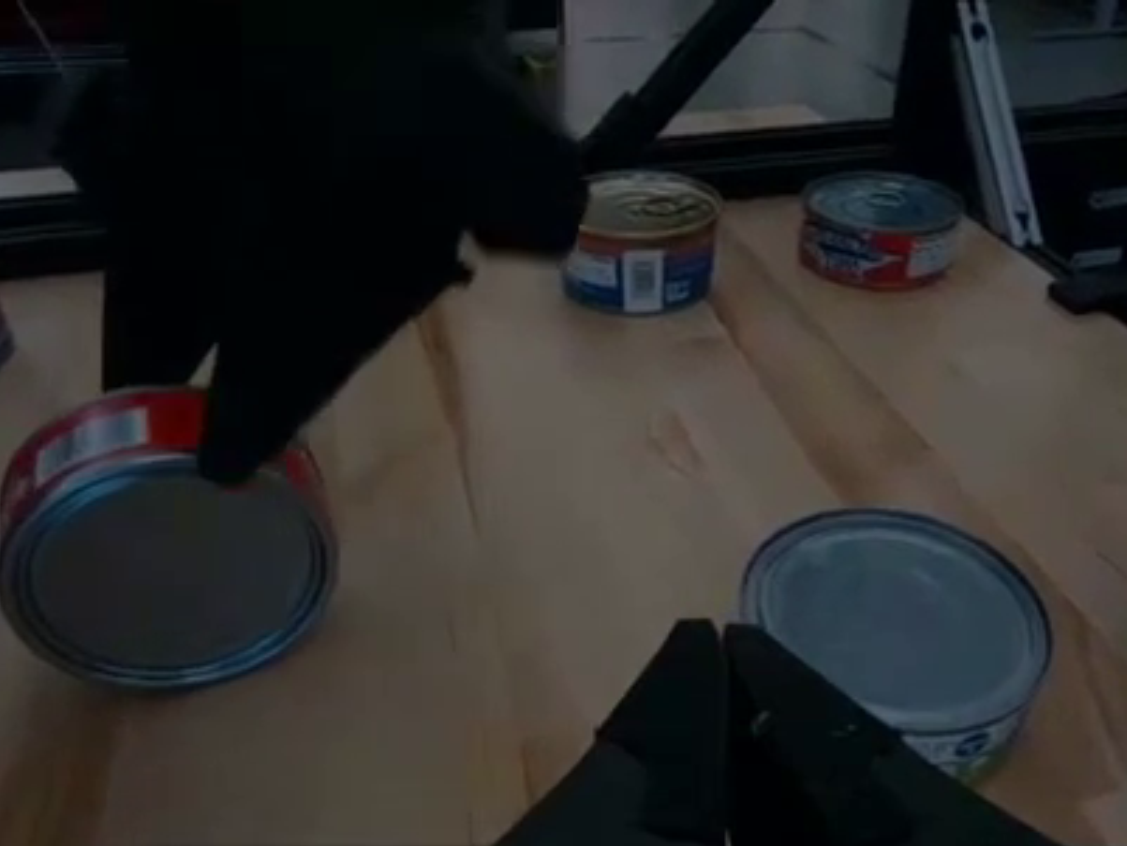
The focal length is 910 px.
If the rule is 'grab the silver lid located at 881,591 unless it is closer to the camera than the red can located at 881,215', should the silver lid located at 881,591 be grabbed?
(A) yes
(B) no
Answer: (B)
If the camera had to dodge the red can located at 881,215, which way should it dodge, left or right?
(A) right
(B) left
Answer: (B)
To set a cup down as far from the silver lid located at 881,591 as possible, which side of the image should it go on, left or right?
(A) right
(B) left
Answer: (B)
